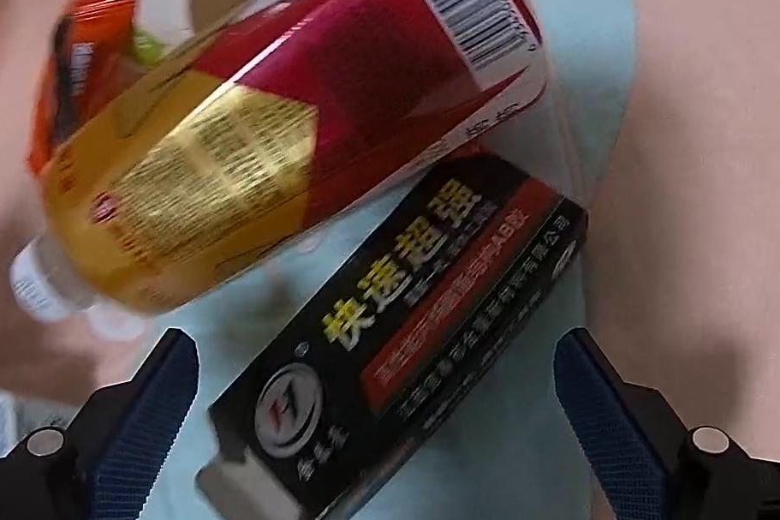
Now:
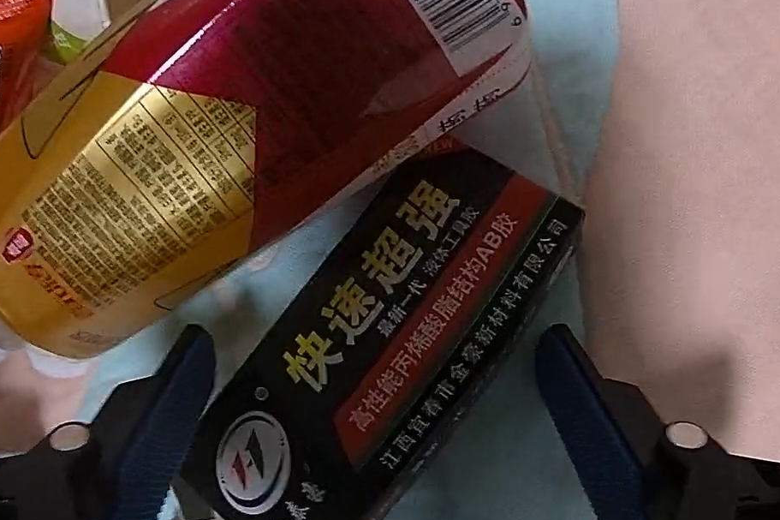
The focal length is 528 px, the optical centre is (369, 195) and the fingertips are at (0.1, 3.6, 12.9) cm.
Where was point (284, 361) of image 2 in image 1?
[322, 323]
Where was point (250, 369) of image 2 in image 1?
[291, 331]
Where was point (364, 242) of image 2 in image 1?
[398, 227]
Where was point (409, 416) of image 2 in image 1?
[425, 373]
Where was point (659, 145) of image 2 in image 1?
[667, 157]
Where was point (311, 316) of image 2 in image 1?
[349, 287]
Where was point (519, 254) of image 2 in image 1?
[527, 244]
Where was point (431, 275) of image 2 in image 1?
[453, 257]
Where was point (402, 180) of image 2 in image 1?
[434, 177]
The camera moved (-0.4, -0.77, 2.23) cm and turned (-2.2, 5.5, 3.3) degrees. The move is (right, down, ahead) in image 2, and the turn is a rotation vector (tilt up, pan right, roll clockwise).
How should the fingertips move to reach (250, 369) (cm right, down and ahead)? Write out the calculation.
In image 1: (291, 331)
Lens distortion: too large to triangulate
Estimated depth ≈ 11.3 cm
Right of the camera ≈ -2.7 cm
Down from the camera ≈ 3.9 cm
From the fingertips = (right, down, depth) - fingertips = (-2.7, 3.9, 11.3) - (0.1, 3.6, 12.9) = (-2.8, 0.3, -1.6) cm
Between the fingers? maybe
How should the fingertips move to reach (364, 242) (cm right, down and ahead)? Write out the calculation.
In image 1: (398, 227)
Lens distortion: small
Without the rotation = (398, 227) rotated by (2.2, -5.5, -3.3) degrees = (348, 206)
Parallax in y = 206 - 242 = -36 px
Pixels from centre = 206 - 195 = 11 px
Depth = (focal length · move down - pixels from centre · move ahead) / parallax = (528 · (-0.77) - 11 · 2.23) / (-36) = (-406.56 - 24.53) / (-36) = -431.09 / (-36) = 12.0 cm
Right of the camera = (x - centre x) · depth / focal length = (364 - 369) · 12.0 / 528 = -0.1 cm
Down from the camera = (y - centre y) · depth / focal length = (242 - 195) · 12.0 / 528 = 1.1 cm
From the fingertips = (right, down, depth) - fingertips = (-0.1, 1.1, 12.0) - (0.1, 3.6, 12.9) = (-0.2, -2.5, -0.9) cm
Between the fingers? no
